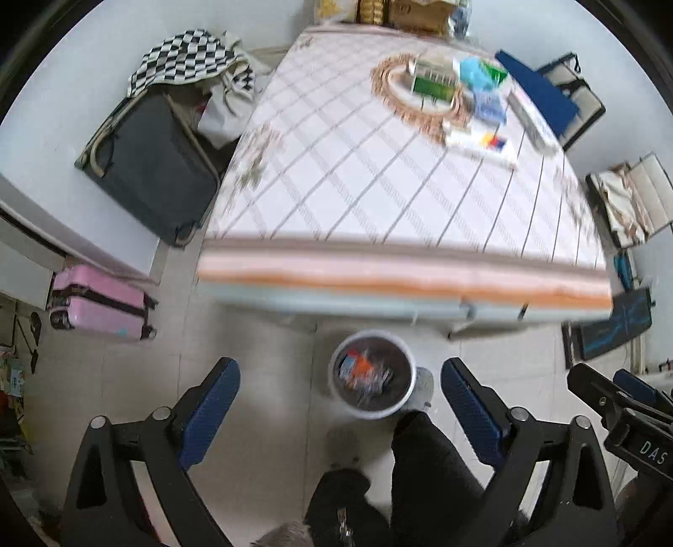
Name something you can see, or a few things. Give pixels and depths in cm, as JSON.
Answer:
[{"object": "table", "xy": [378, 201], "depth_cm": 31.0}, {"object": "dark suitcase", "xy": [156, 168], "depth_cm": 72.9}, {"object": "green box", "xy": [432, 86], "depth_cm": 36.0}, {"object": "white box", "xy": [479, 142], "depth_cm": 34.1}, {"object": "white round trash bin", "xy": [336, 392], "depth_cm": 67.0}, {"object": "woven mat", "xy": [396, 88], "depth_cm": 39.7}]

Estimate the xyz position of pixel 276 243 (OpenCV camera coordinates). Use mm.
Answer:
(-73, -49, 294)

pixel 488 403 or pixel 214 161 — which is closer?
pixel 488 403

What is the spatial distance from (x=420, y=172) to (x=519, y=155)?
0.774 ft

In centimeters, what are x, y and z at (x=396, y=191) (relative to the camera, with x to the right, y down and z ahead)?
(7.4, -12.3, 31.5)

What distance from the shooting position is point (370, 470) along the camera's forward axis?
31.69 inches

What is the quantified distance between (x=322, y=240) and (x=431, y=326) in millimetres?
804

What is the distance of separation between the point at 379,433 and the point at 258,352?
558 mm

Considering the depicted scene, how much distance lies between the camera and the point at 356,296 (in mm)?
276

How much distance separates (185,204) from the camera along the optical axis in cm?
97.2

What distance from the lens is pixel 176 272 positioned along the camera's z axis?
3.464 feet

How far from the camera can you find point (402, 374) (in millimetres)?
735

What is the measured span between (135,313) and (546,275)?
1.311 metres

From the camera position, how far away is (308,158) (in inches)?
13.15

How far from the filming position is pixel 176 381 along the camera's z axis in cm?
90.1

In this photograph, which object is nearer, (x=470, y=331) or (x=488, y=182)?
(x=488, y=182)

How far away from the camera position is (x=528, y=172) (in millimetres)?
334
